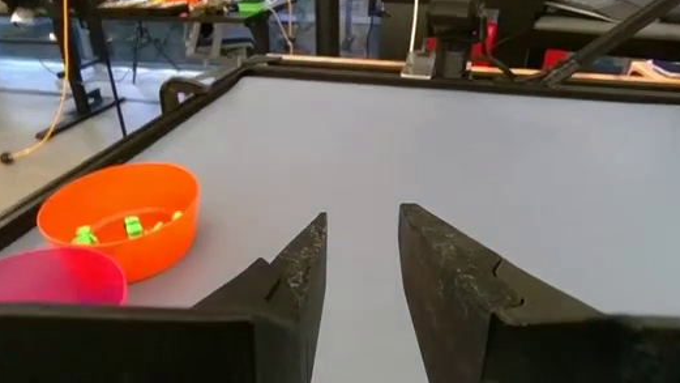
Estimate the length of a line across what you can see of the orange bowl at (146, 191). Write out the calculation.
Real size ≈ 11.3 cm
Opposite edges: (38, 222), (196, 222)
Size in the image = 196 − 38 = 158 px
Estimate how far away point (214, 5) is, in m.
2.19
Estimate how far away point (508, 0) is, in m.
0.95
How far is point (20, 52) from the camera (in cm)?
425.7
